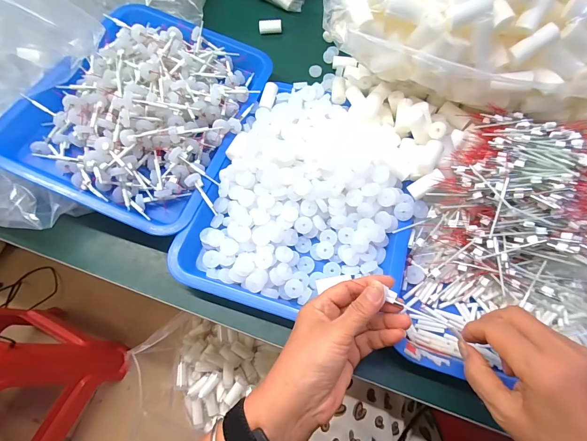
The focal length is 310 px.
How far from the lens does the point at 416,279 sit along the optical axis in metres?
0.357

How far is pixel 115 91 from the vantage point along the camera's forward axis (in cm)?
39.6

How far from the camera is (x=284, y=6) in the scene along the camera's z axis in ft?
1.962

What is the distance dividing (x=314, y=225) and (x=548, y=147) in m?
0.261

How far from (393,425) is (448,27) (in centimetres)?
47.4

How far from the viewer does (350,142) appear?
0.402 metres

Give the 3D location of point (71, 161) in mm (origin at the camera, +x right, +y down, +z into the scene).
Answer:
(-276, -73, 389)

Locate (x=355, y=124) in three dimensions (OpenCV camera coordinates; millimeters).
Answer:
(82, -127, 416)

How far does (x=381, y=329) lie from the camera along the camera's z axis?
28.4 cm

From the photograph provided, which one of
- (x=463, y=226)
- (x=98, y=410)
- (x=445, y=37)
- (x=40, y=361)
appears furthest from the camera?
(x=98, y=410)

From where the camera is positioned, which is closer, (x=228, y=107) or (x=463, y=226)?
(x=463, y=226)

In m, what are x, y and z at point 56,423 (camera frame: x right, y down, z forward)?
(-0.624, 0.535, 0.824)

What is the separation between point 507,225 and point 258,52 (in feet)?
1.384

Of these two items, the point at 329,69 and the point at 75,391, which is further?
the point at 75,391

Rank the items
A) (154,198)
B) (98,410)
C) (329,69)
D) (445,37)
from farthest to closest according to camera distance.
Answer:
(98,410), (329,69), (154,198), (445,37)

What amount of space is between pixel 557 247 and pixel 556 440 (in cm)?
18.1

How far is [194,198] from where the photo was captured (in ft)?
1.289

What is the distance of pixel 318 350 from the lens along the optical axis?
0.243 metres

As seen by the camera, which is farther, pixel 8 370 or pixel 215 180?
pixel 8 370

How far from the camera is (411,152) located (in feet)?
1.244

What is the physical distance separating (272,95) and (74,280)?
1149mm

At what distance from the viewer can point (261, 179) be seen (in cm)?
39.4

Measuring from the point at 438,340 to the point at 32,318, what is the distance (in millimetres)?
1193
